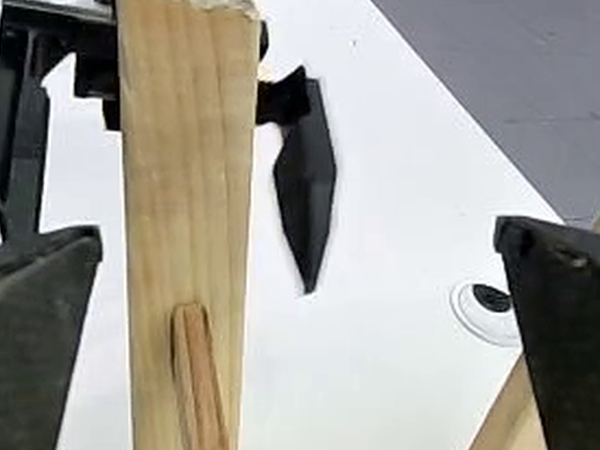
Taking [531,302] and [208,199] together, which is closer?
[531,302]

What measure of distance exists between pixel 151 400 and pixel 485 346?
0.258 metres

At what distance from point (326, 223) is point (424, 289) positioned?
228 mm

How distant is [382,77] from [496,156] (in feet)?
0.434

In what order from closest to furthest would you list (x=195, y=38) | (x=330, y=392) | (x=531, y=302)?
(x=531, y=302)
(x=195, y=38)
(x=330, y=392)

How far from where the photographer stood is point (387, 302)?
41.6 cm

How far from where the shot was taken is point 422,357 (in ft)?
1.285

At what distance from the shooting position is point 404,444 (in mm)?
348

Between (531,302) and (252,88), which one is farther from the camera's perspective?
(252,88)

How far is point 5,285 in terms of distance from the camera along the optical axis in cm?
7.4

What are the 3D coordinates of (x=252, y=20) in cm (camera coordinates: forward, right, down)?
(15.9, -1.2, -5.0)

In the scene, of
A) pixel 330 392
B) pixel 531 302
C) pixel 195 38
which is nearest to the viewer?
pixel 531 302

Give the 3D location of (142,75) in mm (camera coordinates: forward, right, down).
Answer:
(158, -38, -36)

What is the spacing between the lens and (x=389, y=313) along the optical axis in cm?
41.0

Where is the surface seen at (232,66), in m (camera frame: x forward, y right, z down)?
(0.161, -0.017, -0.039)

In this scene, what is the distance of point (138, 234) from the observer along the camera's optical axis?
17.8cm

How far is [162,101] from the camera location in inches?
6.38

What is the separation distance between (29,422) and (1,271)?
1.9 centimetres

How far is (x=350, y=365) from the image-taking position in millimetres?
376

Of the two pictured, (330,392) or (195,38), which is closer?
(195,38)

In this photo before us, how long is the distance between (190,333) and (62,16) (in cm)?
10.9

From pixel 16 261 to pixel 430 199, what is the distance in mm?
439

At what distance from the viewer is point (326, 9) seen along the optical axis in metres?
0.684
